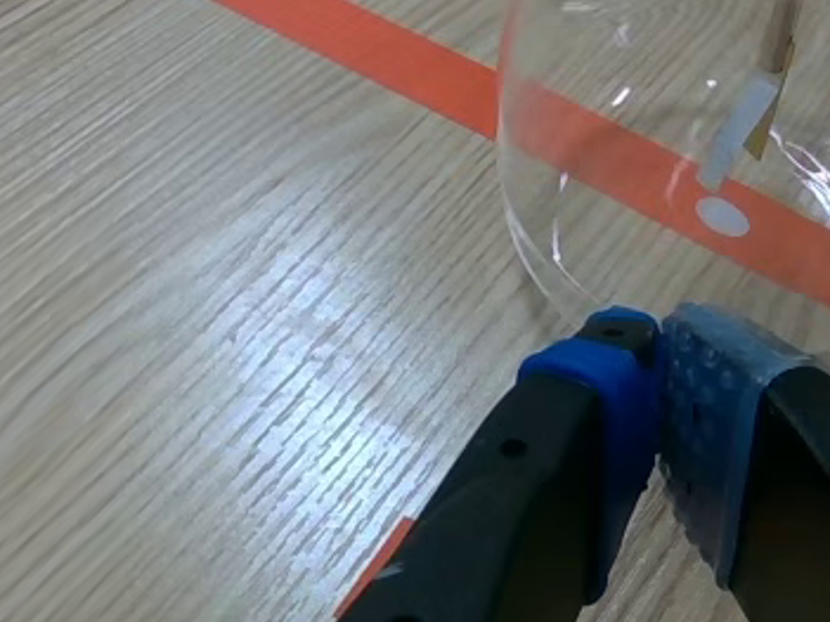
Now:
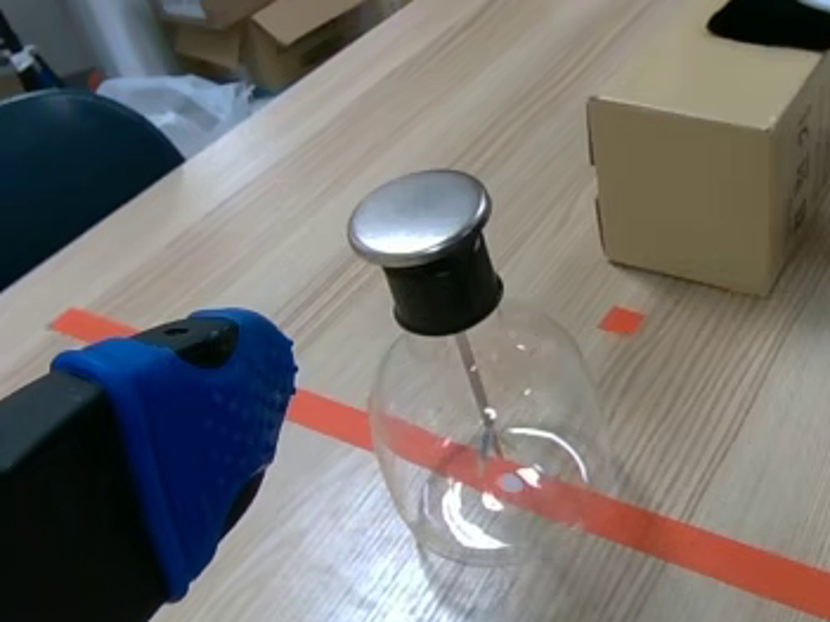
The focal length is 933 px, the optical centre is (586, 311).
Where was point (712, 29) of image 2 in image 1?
out of view
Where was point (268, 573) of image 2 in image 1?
[192, 318]
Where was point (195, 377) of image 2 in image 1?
on the gripper
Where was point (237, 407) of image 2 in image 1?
on the gripper
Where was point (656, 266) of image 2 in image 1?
out of view
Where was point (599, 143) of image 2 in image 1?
out of view
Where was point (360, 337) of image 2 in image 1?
out of view
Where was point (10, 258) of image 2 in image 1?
out of view
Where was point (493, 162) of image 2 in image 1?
out of view
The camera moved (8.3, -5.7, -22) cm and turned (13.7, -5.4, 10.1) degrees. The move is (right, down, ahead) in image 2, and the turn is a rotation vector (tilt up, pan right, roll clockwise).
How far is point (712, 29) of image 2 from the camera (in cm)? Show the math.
Match in image 1: out of view, so can't triangulate
Estimated depth ≈ 50.1 cm
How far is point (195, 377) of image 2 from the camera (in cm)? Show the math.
Match in image 1: it moves with the camera, so can't triangulate
Estimated depth ≈ 9.1 cm
